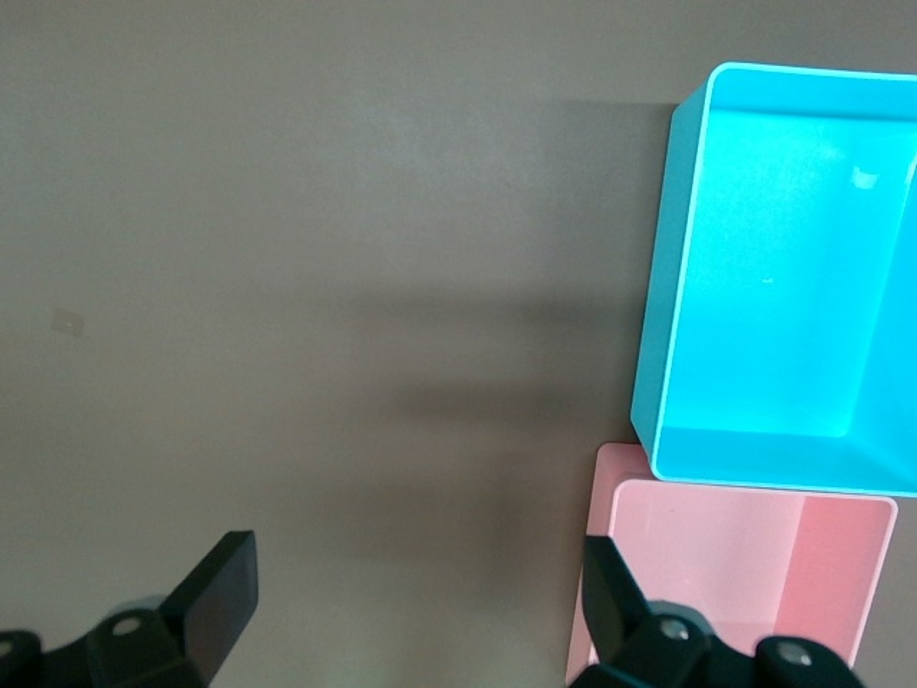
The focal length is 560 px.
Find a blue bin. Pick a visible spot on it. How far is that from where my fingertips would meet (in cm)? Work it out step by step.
Where the fingertips would meet: at (425, 548), depth ≈ 16.4 cm
Blue bin: at (778, 364), depth ≈ 53.4 cm
Forward = object depth - fingertip depth = 53.4 - 16.4 = 37.0 cm
Right of the fingertips ≈ 31.8 cm
Down from the fingertips ≈ -4.2 cm
Straight-line distance = √(forward² + right² + down²) = √(37.0² + 31.8² + (-4.2)²) = 49.0 cm
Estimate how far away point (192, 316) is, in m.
0.533
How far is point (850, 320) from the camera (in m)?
0.523
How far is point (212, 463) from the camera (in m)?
0.569
